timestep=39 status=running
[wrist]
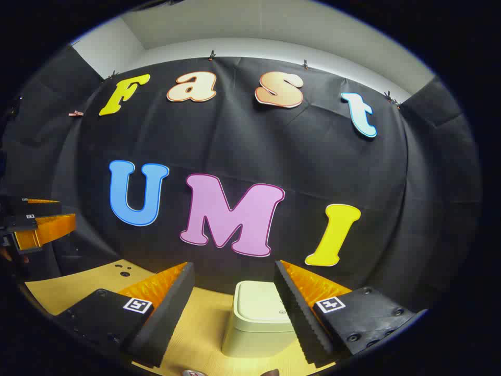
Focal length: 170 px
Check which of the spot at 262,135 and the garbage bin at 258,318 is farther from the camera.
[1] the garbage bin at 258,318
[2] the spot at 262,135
2
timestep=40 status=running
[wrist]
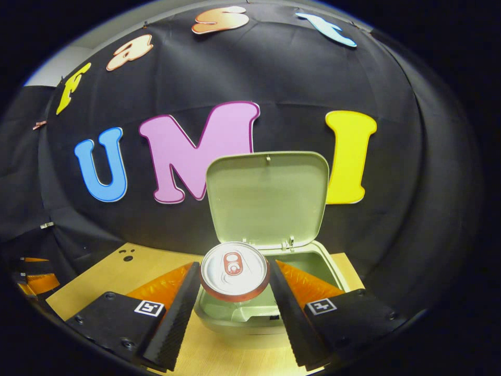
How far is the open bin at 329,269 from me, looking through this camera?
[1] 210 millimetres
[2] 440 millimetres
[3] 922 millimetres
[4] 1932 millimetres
1
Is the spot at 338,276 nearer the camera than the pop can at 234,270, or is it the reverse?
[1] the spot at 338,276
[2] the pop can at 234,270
2
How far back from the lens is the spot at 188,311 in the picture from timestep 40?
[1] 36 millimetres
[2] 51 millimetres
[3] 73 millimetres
3
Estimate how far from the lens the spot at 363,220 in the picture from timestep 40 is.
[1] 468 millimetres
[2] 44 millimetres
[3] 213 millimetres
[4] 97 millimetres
1
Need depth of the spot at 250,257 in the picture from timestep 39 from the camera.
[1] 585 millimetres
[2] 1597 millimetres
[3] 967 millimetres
1
